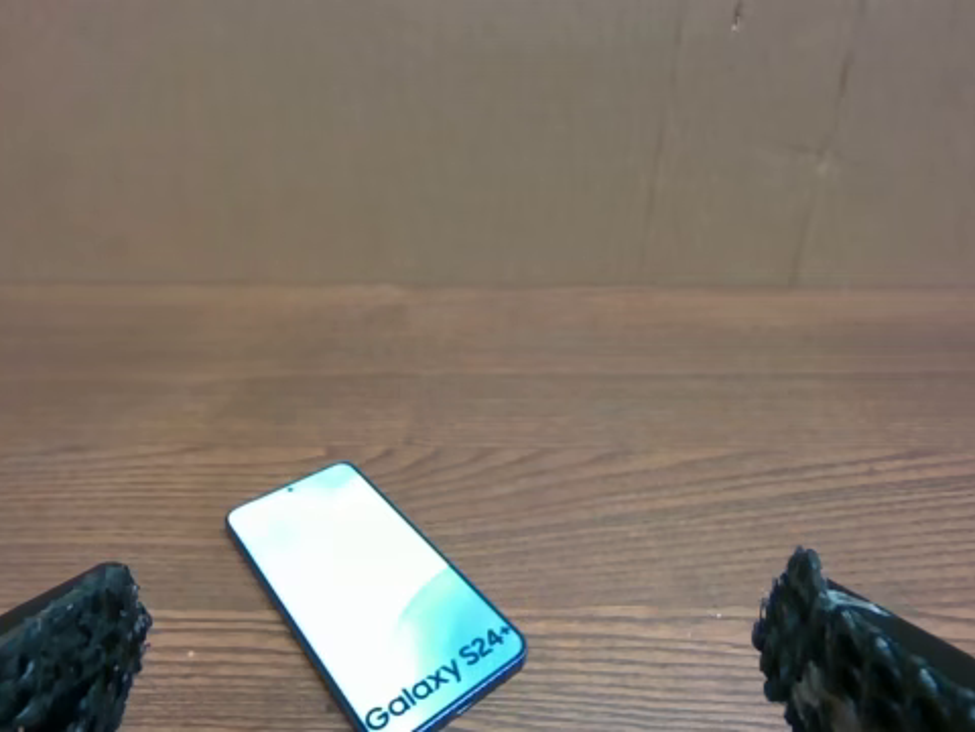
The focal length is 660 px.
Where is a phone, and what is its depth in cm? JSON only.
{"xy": [411, 643], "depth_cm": 27.1}
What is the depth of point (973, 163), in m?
0.569
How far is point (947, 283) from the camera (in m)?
0.624
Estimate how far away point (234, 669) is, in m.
0.271
